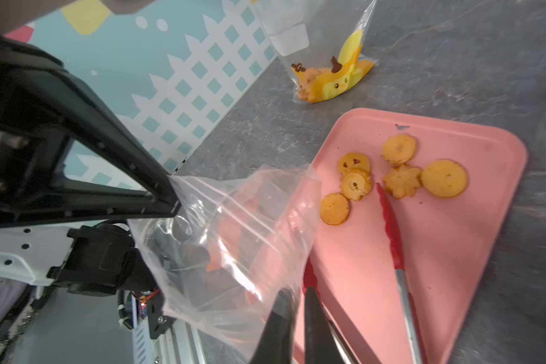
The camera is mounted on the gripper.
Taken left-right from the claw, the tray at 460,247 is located 15.5 centimetres to the right.
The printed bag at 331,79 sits 35.9 centimetres from the camera.
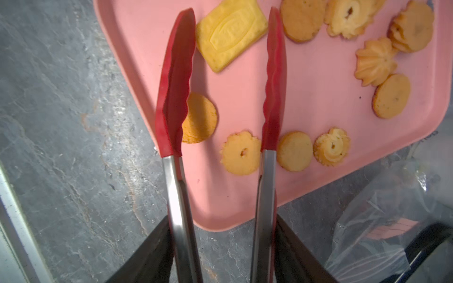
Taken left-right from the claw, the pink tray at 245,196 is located 2.3 centimetres to the right.
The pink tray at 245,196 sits 16.7 centimetres from the camera.
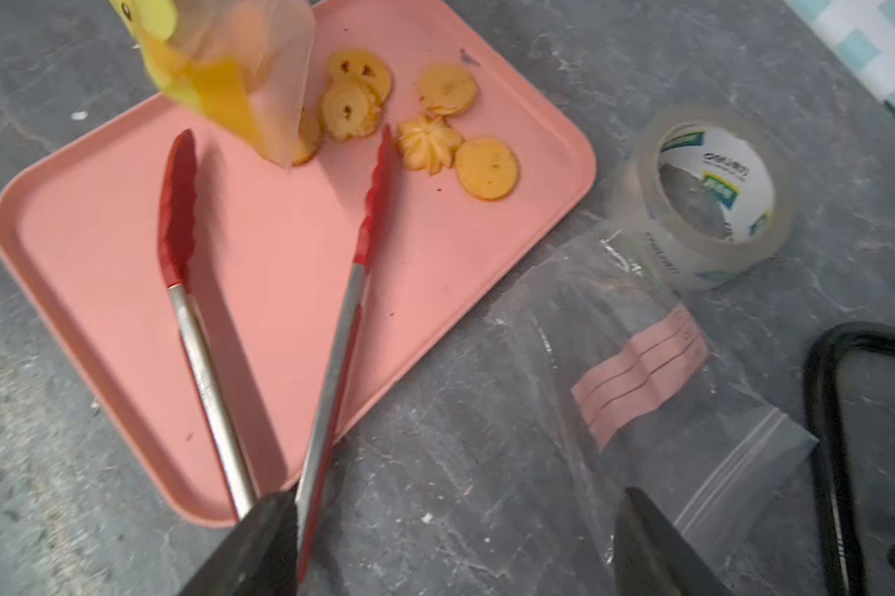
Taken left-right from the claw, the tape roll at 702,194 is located 17.0 centimetres to the right.
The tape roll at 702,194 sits 37.2 centimetres from the camera.
